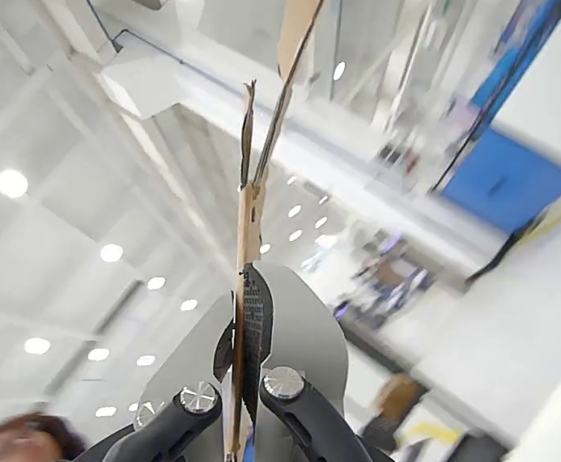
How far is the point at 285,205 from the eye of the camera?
5891 mm

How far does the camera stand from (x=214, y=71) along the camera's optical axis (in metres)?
2.781

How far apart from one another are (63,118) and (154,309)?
2.796 m

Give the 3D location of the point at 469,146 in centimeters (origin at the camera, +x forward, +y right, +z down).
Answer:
(381.6, 167.9, -75.1)

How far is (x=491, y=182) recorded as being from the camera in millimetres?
3923

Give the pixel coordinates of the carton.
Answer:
(248, 226)

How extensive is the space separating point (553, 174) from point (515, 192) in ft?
1.366

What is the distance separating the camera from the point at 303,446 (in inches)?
2.92

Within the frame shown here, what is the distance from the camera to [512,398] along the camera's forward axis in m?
2.171

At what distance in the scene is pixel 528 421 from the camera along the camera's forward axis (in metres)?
1.875

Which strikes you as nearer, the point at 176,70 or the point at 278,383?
the point at 278,383

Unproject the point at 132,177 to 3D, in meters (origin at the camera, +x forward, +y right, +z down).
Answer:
(3.747, -1.499, -0.485)

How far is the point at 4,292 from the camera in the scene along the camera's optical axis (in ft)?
10.068

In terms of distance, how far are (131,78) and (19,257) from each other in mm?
1767

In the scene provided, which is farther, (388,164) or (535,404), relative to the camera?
(388,164)

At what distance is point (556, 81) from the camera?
2913 millimetres

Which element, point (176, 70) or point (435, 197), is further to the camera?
point (435, 197)

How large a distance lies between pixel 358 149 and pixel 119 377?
4218mm
